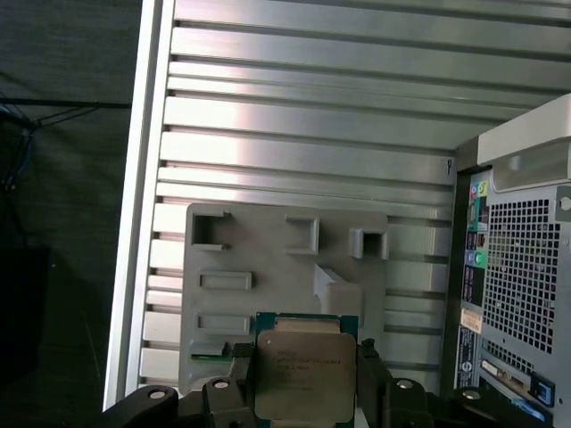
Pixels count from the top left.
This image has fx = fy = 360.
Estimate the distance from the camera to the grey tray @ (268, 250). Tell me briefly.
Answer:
About 0.38 m.
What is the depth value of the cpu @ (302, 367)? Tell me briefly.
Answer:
Maybe 0.15 m.
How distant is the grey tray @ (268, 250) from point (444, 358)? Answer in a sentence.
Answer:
It's about 0.22 m.
